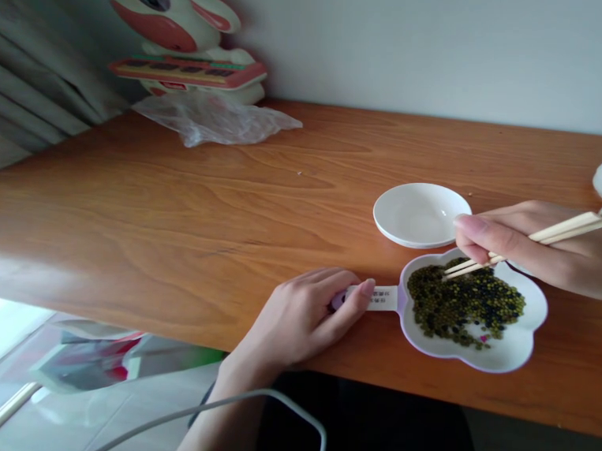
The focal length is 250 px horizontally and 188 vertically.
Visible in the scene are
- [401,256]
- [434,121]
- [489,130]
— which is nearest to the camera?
[401,256]

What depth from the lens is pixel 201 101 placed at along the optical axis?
551mm

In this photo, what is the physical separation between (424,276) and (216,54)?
657 mm

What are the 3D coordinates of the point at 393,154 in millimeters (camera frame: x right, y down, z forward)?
(159, -171, 409)

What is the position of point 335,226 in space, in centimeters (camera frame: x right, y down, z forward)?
(4.6, 0.2, 34.8)

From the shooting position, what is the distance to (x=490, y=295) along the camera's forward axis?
222 mm

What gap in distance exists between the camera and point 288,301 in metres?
0.249

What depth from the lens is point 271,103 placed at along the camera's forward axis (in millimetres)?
636

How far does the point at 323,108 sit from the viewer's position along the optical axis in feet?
1.898

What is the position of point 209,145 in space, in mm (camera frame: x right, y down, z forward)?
(-159, -201, 543)

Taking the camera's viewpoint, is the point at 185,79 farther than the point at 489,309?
Yes

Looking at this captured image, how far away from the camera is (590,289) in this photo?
0.088 m

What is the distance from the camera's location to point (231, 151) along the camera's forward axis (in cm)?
52.0

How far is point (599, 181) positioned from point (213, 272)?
0.544m

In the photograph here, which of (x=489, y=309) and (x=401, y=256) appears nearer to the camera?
(x=489, y=309)

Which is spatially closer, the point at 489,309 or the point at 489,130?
the point at 489,309

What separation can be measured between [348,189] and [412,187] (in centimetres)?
12.2

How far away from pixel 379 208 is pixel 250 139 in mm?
334

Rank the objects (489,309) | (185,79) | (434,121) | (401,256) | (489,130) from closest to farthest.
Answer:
(489,309) → (401,256) → (489,130) → (434,121) → (185,79)

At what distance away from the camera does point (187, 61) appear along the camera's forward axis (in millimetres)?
559

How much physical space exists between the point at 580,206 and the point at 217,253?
51.5 centimetres

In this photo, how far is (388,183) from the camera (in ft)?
1.219

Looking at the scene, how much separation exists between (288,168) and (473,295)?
1.250 ft
